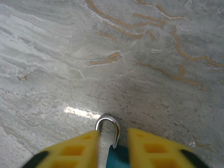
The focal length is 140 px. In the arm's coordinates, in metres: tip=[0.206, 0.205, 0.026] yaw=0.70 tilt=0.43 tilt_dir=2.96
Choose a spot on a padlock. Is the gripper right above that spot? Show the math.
Padlock: at (118, 130)
Spot straight below the gripper: (118, 129)
Offset right in the picture ≈ 0.001 m
Offset up in the picture ≈ -0.001 m
Picture right, in the arm's axes = (cos(yaw), sin(yaw)) = (cos(0.70), sin(0.70)) = (0.765, 0.644)
Picture up, in the arm's axes = (-sin(yaw), cos(yaw)) = (-0.644, 0.765)
Move = offset right × picture right + offset up × picture up = 0.001 × (0.765, 0.644) + (-0.001) × (-0.644, 0.765) = (0.001, 0.000) m
New position = tip + move = (0.206, 0.205) + (0.001, 0.000) = (0.207, 0.205) m
Length of the move = √(0.001² + 0.000²) = 0.001 m
Lined up (within 0.02 m)? 0.001 < 0.02, so yes
